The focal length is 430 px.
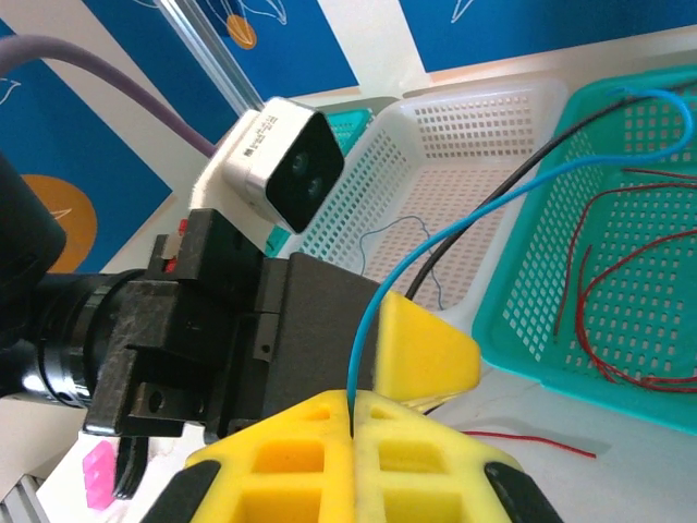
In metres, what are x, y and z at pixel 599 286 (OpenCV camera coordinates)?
(0.250, 0.024, 0.419)

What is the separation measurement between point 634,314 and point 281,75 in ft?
2.157

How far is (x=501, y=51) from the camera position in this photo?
1.729 feet

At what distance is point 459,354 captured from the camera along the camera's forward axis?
0.436 ft

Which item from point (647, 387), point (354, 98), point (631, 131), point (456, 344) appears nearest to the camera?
point (456, 344)

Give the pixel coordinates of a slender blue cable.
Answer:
(432,240)

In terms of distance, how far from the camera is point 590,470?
0.331 m

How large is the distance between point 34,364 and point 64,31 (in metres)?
0.677

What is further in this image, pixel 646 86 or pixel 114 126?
pixel 114 126

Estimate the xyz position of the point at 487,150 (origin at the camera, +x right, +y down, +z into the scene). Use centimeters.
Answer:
(19.9, -15.6, 60.2)

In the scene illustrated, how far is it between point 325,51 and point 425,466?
2.300 ft

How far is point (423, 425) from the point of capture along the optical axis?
0.075m

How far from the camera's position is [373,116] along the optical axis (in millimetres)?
661

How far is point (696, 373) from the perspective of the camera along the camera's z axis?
13.30 inches

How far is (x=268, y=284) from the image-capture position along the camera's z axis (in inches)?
5.62

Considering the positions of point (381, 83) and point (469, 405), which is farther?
point (381, 83)

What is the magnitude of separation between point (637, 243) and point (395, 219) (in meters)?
0.300

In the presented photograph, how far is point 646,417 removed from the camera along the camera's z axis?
0.250 metres
